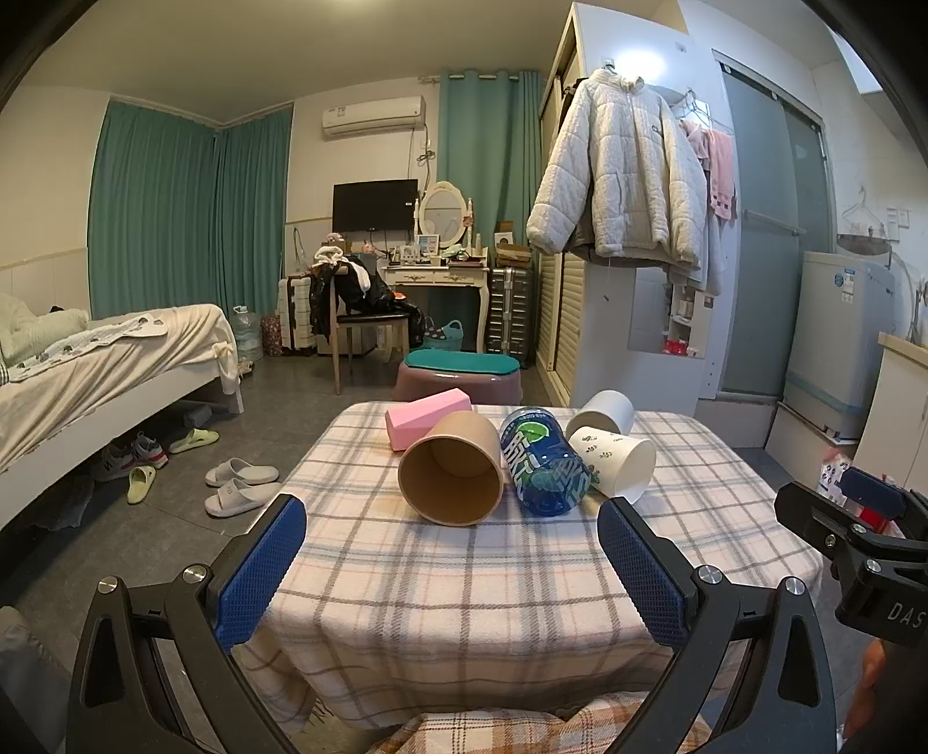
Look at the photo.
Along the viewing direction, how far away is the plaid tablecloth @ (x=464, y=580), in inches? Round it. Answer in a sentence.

The estimated depth of the plaid tablecloth @ (x=464, y=580) from the camera is 10 inches.

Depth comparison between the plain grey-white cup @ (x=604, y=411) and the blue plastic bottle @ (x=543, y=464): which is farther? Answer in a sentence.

Between the blue plastic bottle @ (x=543, y=464) and the plain grey-white cup @ (x=604, y=411), the one that lies farther from the camera is the plain grey-white cup.

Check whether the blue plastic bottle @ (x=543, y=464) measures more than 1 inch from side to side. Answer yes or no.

Yes.

